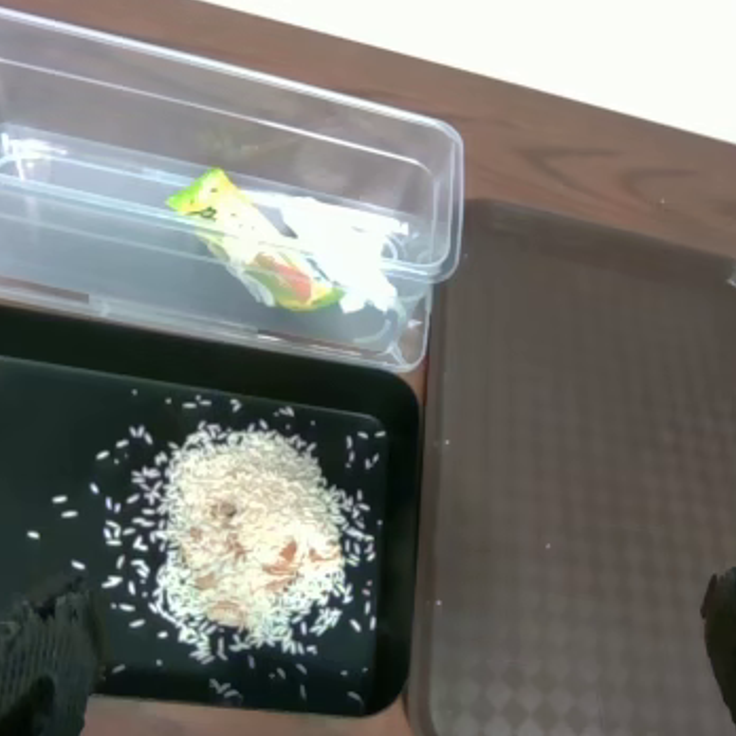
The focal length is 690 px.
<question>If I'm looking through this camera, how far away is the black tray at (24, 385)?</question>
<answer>39.2cm.</answer>
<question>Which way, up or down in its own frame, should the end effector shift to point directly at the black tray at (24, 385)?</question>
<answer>Down.</answer>
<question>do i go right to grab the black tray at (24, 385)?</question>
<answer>No.</answer>
